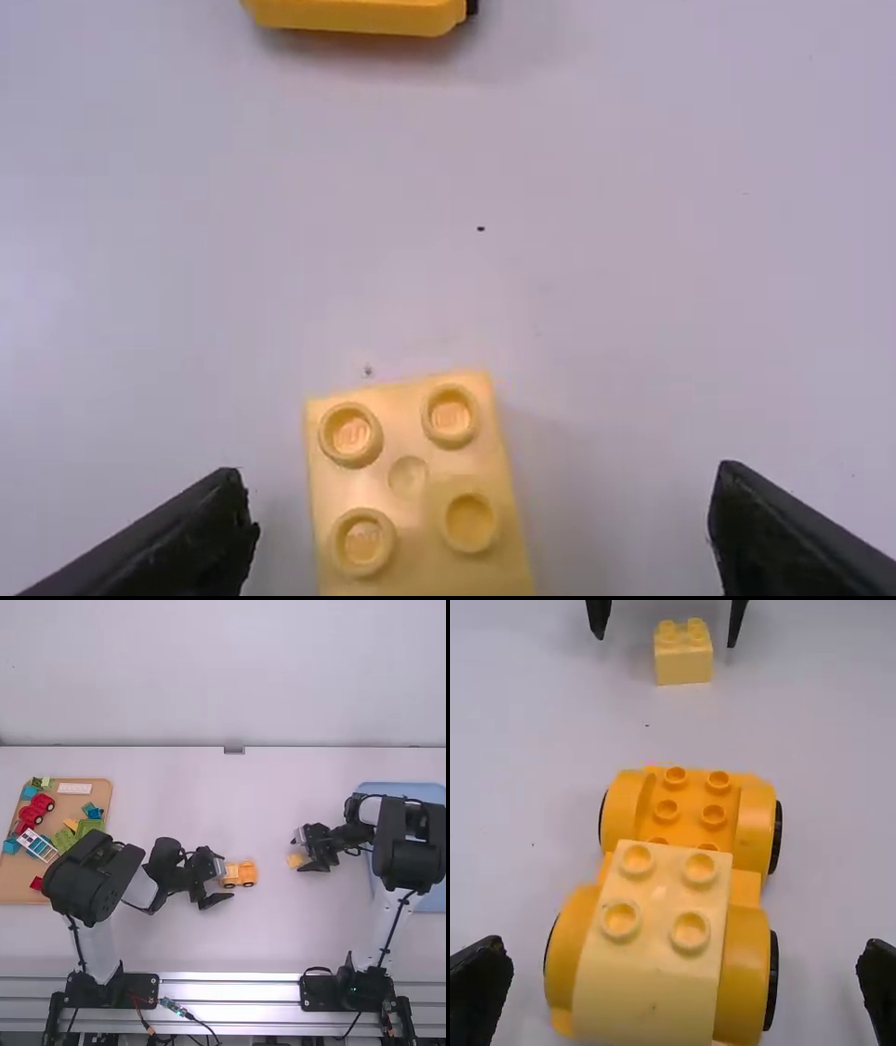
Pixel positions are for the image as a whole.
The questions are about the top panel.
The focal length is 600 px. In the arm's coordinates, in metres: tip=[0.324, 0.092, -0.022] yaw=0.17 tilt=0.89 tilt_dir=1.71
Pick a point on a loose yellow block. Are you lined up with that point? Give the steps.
Loose yellow block: at (414, 546)
Where the gripper would land if it went straight down: (481, 499)
Offset right in the picture ≈ -0.010 m
Offset up in the picture ≈ -0.007 m
Picture right, in the arm's axes = (cos(yaw), sin(yaw)) = (cos(0.17), sin(0.17)) = (0.986, 0.169)
Picture up, in the arm's axes = (-sin(yaw), cos(yaw)) = (-0.169, 0.986)
Move = offset right * picture right + offset up * picture up = -0.010 * (0.986, 0.169) + (-0.007) * (-0.169, 0.986) = (-0.009, -0.009) m
Goal = tip + move = (0.324, 0.092) + (-0.009, -0.009) = (0.315, 0.083) m
Length of the move = sqrt((-0.009)^2 + (-0.009)^2) = 0.013 m
Lined up (within 0.02 m)? 0.013 < 0.02, so yes
